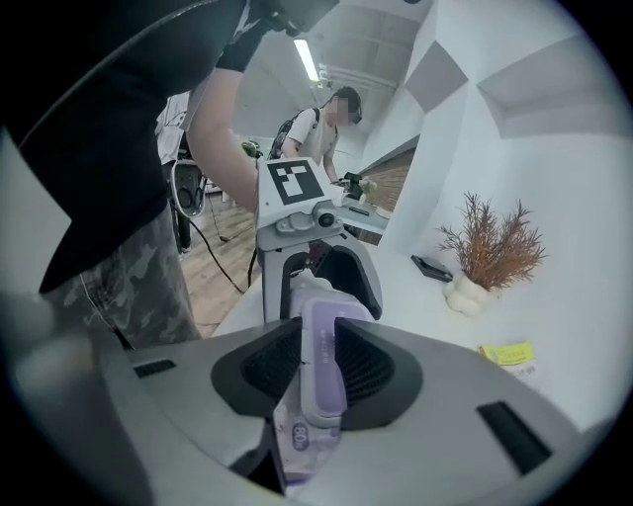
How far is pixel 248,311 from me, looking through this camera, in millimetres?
188 mm.
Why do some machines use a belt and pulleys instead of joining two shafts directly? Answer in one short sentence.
A belt and pulleys can carry power between shafts that are apart and can change the speed between them.
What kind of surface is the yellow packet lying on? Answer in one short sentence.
It is lying on a smooth white tabletop.
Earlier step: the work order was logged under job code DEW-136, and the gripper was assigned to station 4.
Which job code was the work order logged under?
Job code DEW-136
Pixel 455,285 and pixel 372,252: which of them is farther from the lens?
Pixel 372,252.
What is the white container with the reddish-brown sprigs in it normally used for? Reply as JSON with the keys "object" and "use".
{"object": "vase", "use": "holding flowers or decorative plants"}
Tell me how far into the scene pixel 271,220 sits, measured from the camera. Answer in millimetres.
147 mm.
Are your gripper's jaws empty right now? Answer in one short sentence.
No, they are holding a purple and white package.
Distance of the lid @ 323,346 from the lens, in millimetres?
100 mm.
